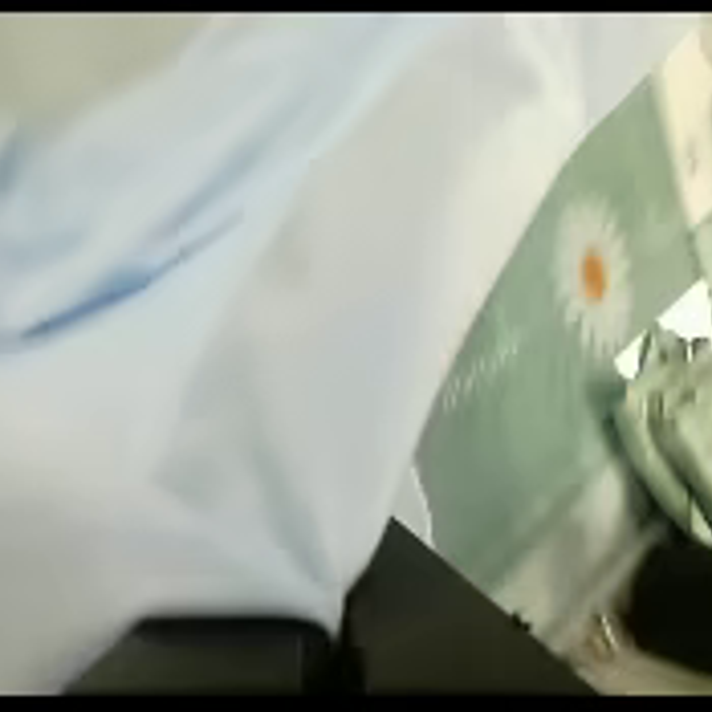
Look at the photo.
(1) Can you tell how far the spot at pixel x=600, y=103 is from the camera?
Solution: Its depth is about 80.8 centimetres.
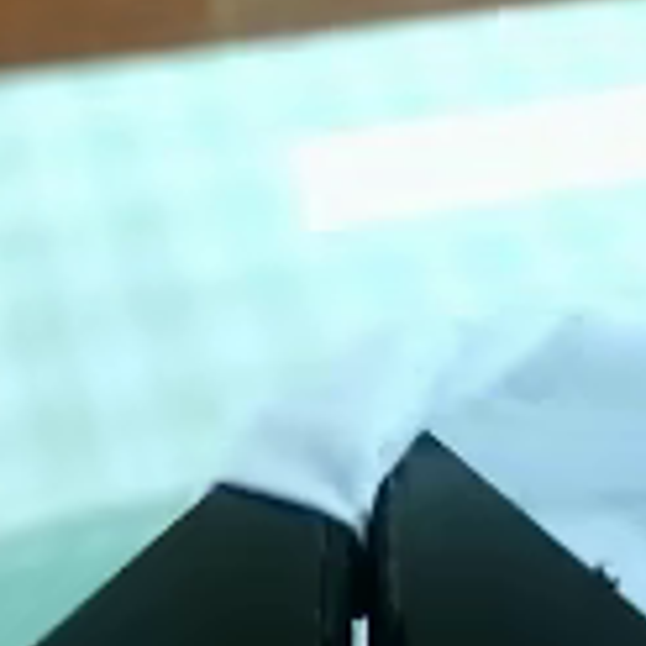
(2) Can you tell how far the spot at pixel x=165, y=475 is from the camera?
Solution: Its depth is about 75.2 centimetres.
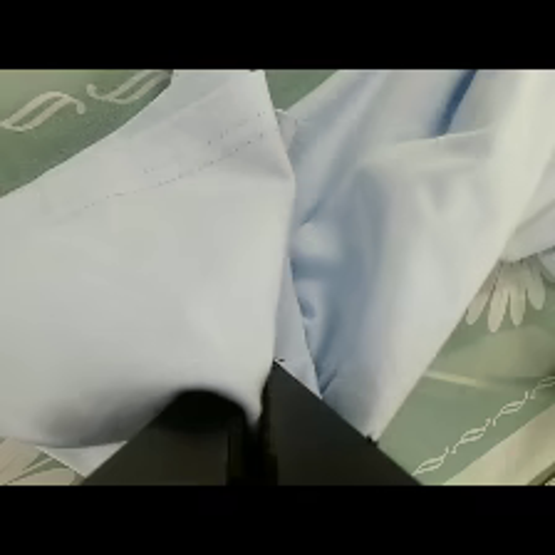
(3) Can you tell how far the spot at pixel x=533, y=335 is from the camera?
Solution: Its depth is about 36.2 centimetres.
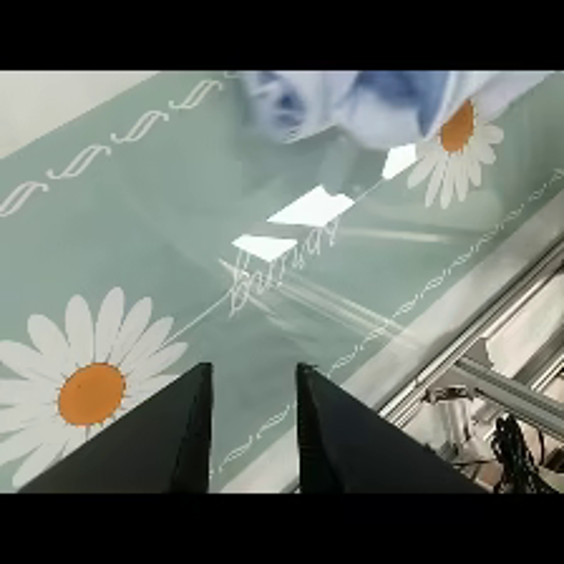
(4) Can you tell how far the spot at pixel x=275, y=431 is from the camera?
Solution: Its depth is about 43.1 centimetres.
